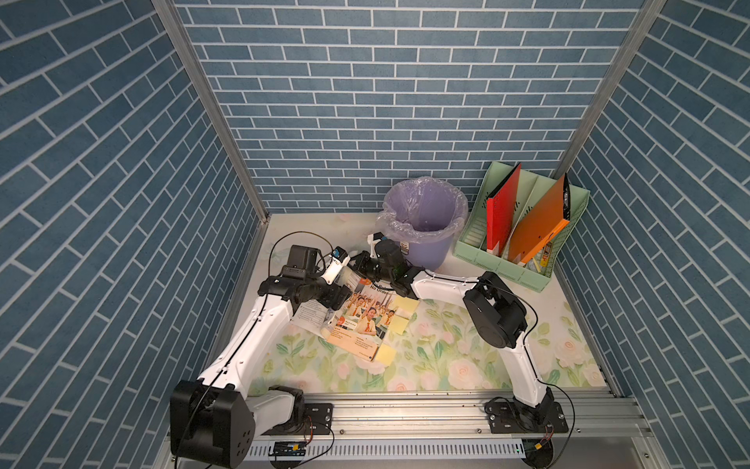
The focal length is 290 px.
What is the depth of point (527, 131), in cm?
97.9
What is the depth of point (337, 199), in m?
1.21
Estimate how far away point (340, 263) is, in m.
0.74
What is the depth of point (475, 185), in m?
1.17
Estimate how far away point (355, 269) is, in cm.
82.3
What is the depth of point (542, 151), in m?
1.04
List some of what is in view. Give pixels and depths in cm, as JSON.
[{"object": "English textbook", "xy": [359, 326], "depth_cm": 90.1}, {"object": "purple trash bin", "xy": [422, 214], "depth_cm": 104.1}, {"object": "clear plastic bin liner", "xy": [417, 210], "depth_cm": 102.3}, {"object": "red folder", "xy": [502, 208], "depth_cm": 88.8}, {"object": "green file organizer rack", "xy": [516, 224], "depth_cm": 114.7}, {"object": "orange folder", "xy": [545, 219], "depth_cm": 80.4}]
